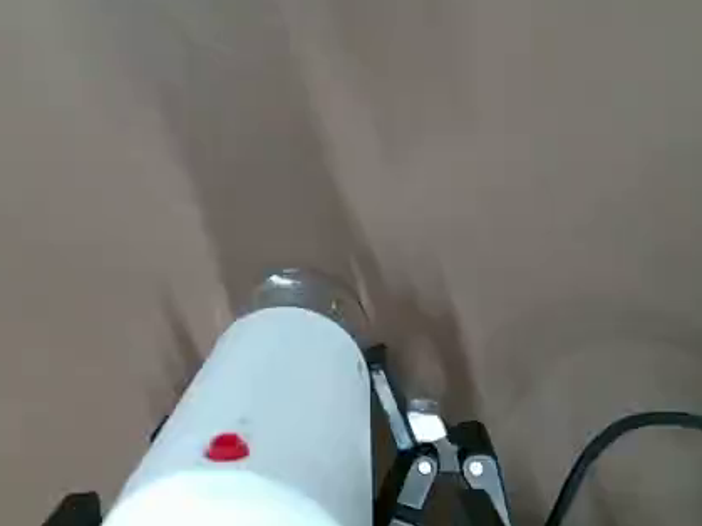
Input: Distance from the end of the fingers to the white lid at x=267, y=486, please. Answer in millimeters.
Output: about 37mm
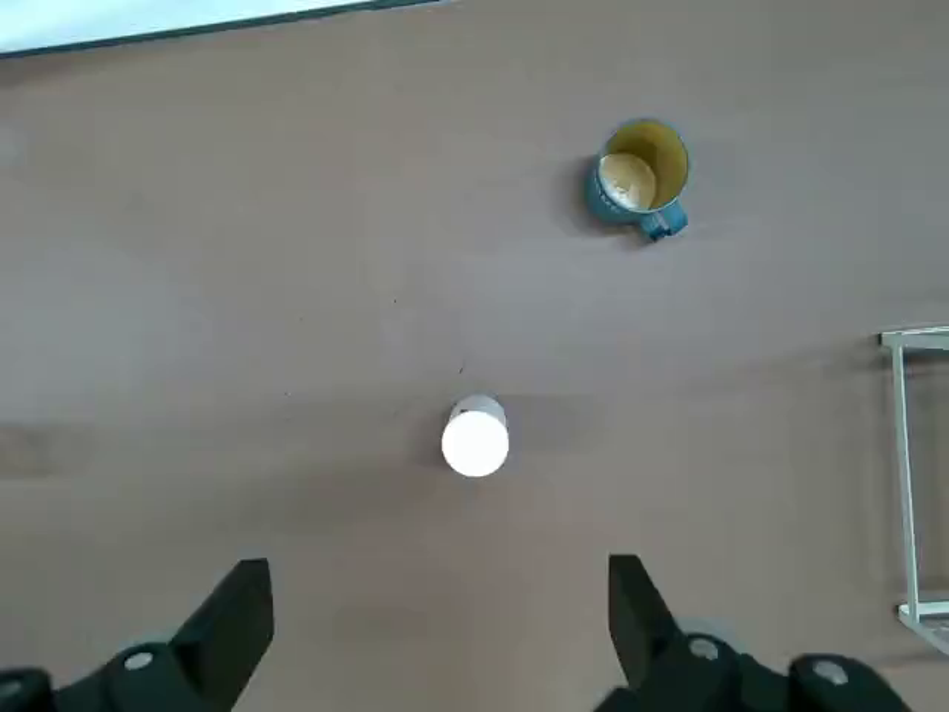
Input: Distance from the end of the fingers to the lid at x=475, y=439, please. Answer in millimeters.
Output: about 338mm
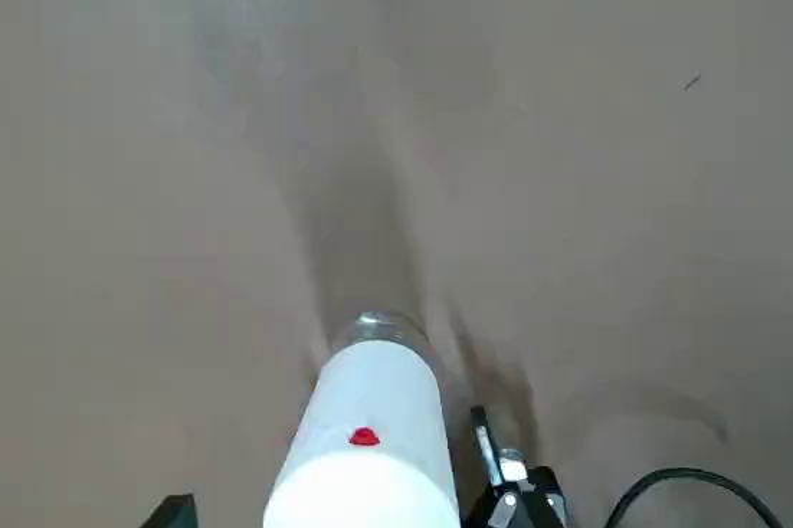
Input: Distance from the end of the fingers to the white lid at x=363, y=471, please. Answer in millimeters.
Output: about 13mm
